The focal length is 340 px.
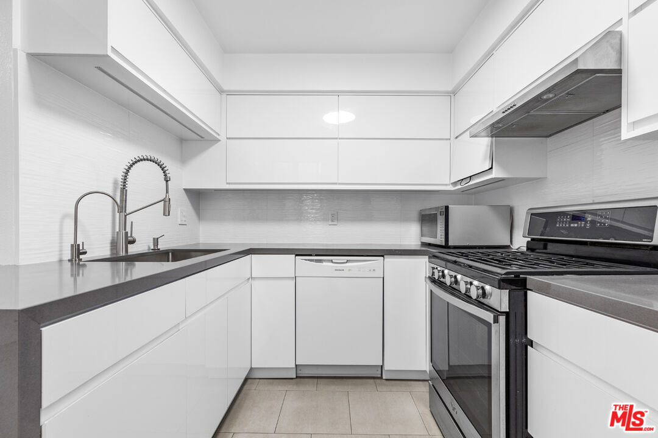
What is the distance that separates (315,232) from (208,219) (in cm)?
90

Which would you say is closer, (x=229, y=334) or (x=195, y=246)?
(x=229, y=334)

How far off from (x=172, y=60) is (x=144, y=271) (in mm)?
1196

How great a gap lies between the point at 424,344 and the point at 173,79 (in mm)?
2149

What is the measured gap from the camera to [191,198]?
8.82 ft

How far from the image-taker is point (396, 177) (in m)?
2.54

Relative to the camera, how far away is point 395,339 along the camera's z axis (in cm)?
226

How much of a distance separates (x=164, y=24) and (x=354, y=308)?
191 cm

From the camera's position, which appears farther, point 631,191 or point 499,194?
point 499,194

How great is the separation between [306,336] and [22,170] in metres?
1.70

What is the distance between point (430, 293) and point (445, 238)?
1.65 ft

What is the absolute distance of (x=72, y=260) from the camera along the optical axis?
4.48 ft

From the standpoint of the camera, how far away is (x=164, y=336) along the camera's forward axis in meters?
1.10

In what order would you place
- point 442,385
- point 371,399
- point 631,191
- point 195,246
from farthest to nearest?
1. point 195,246
2. point 371,399
3. point 442,385
4. point 631,191

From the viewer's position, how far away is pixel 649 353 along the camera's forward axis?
0.64m

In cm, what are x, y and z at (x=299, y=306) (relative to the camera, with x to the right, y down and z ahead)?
(-20, 58, 226)

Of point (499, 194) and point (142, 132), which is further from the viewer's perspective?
point (499, 194)

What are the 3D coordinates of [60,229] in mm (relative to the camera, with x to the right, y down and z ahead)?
(-1074, 43, 1363)

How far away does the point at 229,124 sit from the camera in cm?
254

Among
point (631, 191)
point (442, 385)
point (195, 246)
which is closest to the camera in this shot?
point (631, 191)

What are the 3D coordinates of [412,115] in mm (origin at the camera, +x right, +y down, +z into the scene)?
(614, -763, 2523)

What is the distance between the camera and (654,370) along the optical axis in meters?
0.64

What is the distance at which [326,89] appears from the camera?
2.47 metres
